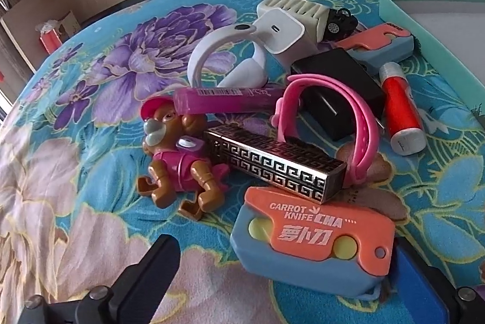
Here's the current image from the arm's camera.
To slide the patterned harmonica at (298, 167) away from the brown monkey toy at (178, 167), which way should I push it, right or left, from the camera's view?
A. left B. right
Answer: B
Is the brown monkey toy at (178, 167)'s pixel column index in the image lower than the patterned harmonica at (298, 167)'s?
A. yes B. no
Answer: A
